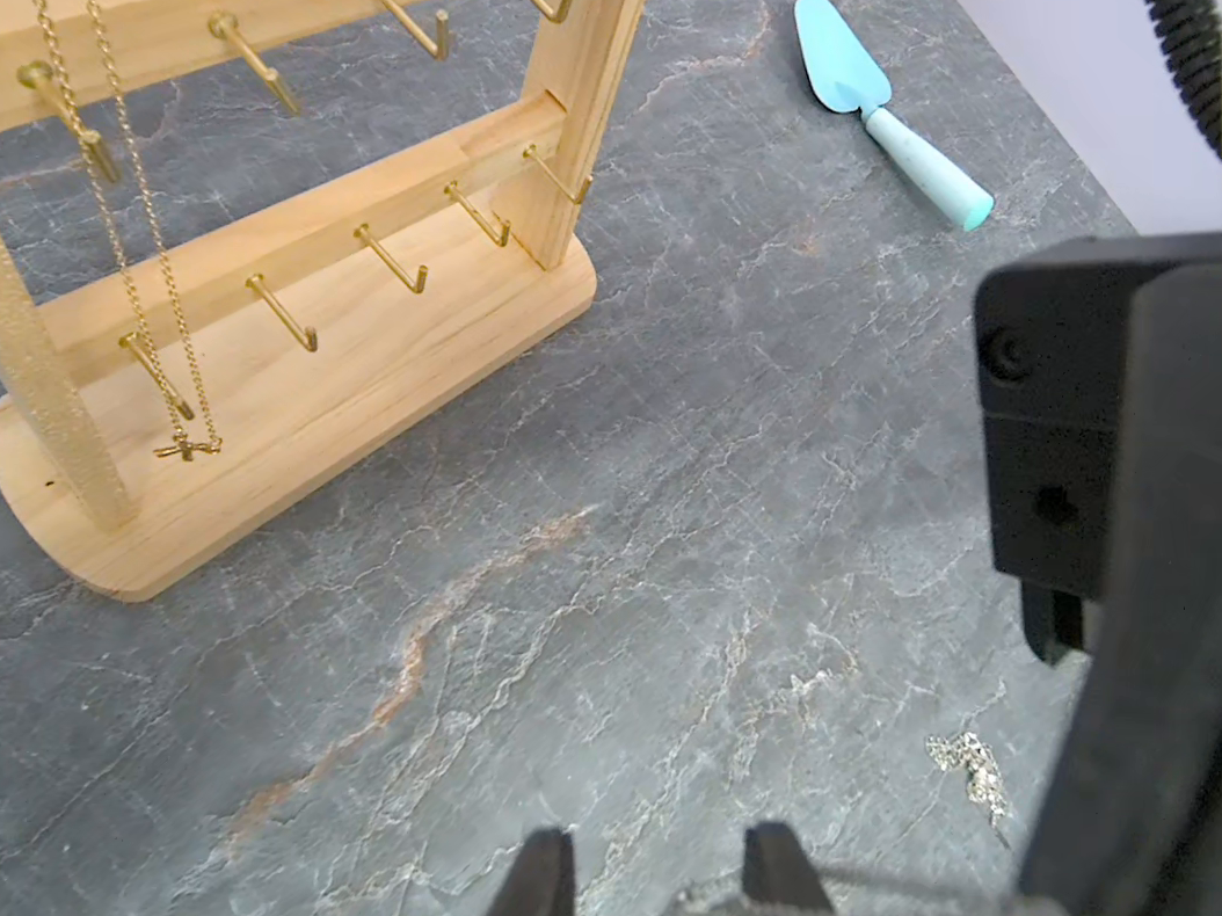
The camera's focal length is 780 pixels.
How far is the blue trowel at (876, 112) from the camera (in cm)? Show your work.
Physical size ≈ 19.0 cm
Edges: (795, 15), (972, 228)
Apparent size = √((972 - 795)² + (228 - 15)²) = 277 px
Depth = focal length × physical size / apparent size = 780 × 19.0 / 277 = 53.5 cm
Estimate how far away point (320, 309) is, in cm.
33.8
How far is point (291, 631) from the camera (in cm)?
28.9
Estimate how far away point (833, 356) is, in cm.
44.0
